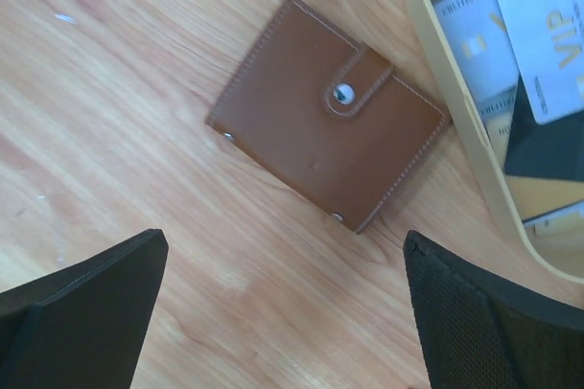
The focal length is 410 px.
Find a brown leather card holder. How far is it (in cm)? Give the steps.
Pixel: (318, 110)
Opposite edges: (248, 55), (407, 175)
Apparent span = sqrt((407 - 248)^2 + (175 - 55)^2) = 199 px
True span: about 10.2 cm
Distance = focal length * true span / apparent span = 410 * 10.2 / 199 = 21.0 cm
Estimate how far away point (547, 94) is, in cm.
20.0
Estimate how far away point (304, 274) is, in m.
0.241
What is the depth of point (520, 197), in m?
0.212
